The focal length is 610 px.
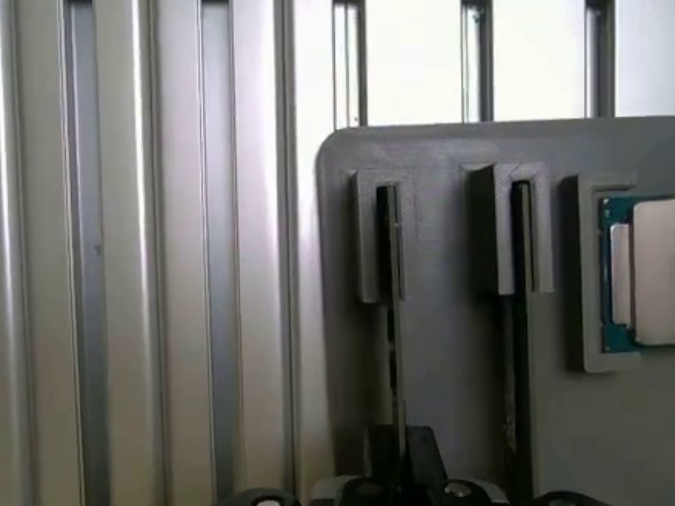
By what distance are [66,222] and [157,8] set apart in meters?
0.069

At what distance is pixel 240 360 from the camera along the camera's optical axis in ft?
0.603

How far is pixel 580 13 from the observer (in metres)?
0.190

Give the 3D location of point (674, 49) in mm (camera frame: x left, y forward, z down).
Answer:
(-107, 191, -65)

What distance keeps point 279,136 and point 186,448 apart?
0.099 metres

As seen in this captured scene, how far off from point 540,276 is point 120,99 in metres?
0.131

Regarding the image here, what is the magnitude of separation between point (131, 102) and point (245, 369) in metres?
0.087

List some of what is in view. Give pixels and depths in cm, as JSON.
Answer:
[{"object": "ram", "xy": [389, 303], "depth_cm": 16.2}, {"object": "grey holder", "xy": [658, 449], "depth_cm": 18.2}]

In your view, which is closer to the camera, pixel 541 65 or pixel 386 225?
pixel 386 225

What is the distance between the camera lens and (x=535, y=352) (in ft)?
0.589

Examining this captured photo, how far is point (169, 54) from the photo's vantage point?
183 mm

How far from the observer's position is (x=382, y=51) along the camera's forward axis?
0.186 metres

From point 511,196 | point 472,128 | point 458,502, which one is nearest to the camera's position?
point 458,502

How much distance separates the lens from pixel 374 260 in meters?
0.163

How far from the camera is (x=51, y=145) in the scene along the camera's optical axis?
7.13 inches

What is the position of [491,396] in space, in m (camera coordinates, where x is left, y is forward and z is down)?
(-0.046, 0.179, 0.043)

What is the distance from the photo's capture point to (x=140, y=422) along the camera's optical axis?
0.182 meters
